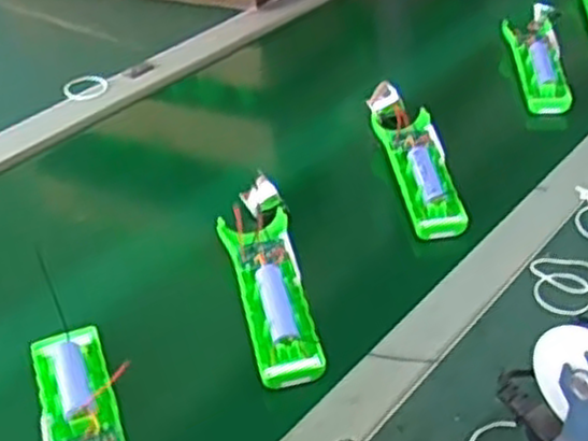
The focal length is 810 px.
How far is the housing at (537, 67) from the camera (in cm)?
84.5
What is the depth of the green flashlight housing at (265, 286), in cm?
57.5
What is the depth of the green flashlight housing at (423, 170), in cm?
70.8
